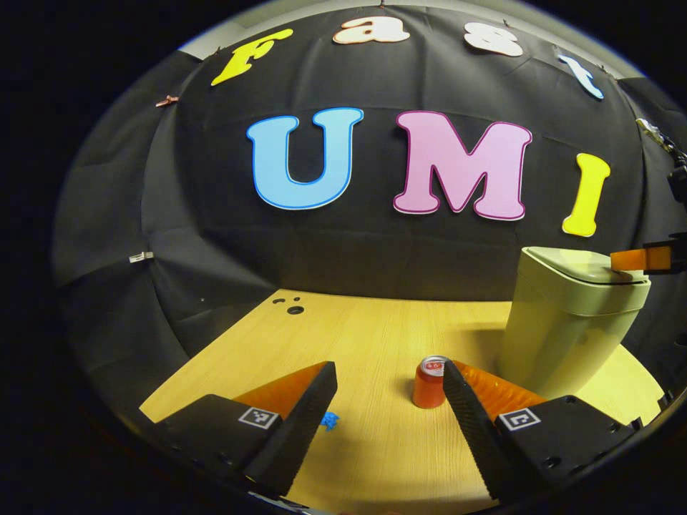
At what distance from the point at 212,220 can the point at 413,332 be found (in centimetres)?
76.1

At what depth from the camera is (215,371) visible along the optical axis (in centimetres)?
39.9

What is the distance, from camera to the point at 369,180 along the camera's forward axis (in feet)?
1.804

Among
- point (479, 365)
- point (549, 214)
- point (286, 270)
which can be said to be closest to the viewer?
point (479, 365)

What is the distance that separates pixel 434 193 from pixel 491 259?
0.910 ft

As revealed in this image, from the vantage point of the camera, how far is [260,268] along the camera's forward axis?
76.6 cm

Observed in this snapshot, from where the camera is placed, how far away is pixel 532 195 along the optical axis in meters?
0.434

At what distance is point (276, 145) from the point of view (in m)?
0.560

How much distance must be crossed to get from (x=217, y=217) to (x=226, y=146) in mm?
274

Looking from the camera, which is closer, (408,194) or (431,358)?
(431,358)

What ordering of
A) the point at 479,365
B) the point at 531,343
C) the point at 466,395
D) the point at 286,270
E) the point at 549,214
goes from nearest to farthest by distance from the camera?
the point at 466,395 < the point at 531,343 < the point at 479,365 < the point at 549,214 < the point at 286,270

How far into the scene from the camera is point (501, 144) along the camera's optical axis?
0.411 m

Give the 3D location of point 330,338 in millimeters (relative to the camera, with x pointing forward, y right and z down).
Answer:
(543, -40, 229)

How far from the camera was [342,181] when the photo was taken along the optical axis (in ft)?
1.842

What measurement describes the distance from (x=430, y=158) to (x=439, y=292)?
0.443 m

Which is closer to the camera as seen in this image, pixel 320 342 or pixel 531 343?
pixel 531 343

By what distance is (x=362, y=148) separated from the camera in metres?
0.519

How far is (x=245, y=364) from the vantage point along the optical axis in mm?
439

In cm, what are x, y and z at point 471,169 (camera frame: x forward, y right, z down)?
(46.5, 30.5, -25.6)

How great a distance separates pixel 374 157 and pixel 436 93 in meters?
0.272

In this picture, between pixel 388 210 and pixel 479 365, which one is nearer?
pixel 479 365

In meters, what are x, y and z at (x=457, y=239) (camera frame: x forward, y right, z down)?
(0.560, 0.305, -0.058)

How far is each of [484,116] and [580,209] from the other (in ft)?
1.387
